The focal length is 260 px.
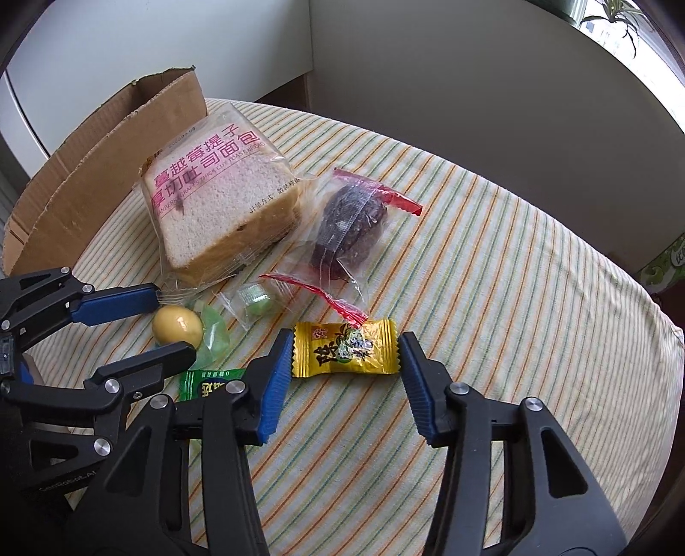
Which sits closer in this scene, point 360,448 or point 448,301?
point 360,448

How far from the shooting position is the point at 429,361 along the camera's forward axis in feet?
0.303

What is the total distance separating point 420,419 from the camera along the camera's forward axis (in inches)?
2.96

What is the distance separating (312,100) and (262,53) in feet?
0.863

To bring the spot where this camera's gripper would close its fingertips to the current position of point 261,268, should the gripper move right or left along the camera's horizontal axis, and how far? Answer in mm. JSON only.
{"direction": "left", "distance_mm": 46}

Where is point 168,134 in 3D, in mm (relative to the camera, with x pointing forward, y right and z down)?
(179, -161, -125)

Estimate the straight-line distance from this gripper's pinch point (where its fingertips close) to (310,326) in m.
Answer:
0.022

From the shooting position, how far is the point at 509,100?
0.375 metres

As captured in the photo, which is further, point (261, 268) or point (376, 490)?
point (261, 268)

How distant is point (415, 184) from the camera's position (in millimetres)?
167

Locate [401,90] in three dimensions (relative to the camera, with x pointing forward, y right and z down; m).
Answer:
(0.496, 0.133, -0.416)

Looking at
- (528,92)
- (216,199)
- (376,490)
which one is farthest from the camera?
(528,92)

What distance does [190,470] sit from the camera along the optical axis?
0.283ft

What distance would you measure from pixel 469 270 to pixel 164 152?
0.682 ft

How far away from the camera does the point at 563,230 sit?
0.155m

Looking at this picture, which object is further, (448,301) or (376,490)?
(448,301)

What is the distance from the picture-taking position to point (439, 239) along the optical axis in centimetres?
14.8

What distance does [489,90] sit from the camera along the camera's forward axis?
38.4 cm

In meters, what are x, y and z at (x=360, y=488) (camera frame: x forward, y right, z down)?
(0.089, 0.008, 0.099)

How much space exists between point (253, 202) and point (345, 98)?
63.6cm

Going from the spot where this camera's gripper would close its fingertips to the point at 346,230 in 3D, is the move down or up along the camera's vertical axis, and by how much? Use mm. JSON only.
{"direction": "up", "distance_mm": 53}

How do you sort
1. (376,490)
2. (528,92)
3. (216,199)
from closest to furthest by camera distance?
(376,490), (216,199), (528,92)

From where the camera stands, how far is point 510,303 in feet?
0.425

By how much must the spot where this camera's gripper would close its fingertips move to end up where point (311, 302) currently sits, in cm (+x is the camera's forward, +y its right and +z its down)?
(0.2, -1.8, -2.0)

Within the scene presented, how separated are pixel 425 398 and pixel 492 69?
0.577m

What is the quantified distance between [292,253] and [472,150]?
0.580m

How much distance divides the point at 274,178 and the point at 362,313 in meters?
0.077
